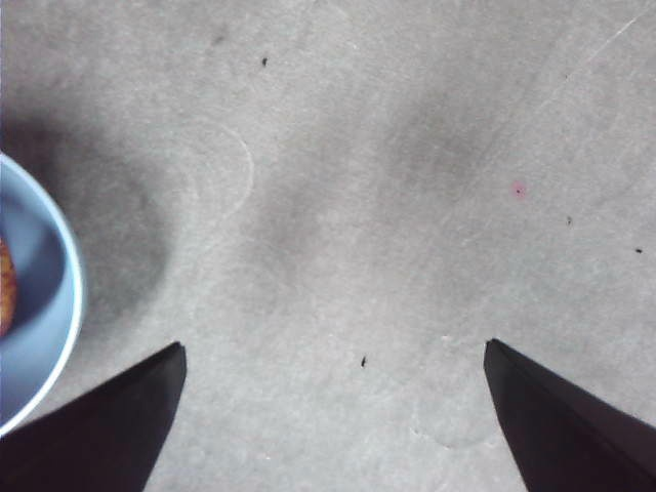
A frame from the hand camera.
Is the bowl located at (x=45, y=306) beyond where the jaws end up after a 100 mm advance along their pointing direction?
nope
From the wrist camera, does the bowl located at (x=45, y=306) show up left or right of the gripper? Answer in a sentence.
To reach the bowl located at (x=45, y=306), the hand has to go left.
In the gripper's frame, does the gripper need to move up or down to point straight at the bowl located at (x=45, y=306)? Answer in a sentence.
To aim directly at the bowl located at (x=45, y=306), the end effector must shift, in its own frame, down.
